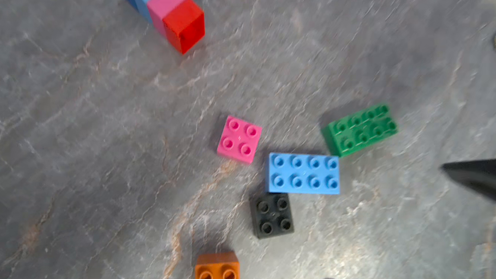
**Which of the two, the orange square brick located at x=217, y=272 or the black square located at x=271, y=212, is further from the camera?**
The black square.

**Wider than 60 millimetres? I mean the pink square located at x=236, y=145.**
No.

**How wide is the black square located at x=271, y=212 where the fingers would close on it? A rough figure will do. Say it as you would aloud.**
Thirty-three millimetres.

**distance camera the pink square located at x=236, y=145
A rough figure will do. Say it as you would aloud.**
Two hundred sixteen millimetres.

